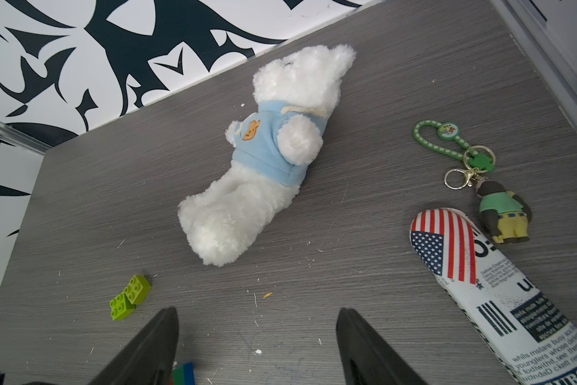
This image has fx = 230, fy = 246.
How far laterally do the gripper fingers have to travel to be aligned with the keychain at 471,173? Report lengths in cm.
24cm to the right

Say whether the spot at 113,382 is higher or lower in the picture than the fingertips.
Lower

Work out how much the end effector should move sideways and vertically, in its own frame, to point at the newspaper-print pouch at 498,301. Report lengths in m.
0.21m to the right and 0.08m down

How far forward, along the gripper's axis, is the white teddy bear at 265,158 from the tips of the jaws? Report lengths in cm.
21cm

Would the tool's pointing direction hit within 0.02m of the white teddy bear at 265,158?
Yes

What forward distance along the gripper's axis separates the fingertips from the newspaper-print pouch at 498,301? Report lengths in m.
0.08m

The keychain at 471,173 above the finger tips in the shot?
Yes

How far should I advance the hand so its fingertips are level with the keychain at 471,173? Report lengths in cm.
18cm

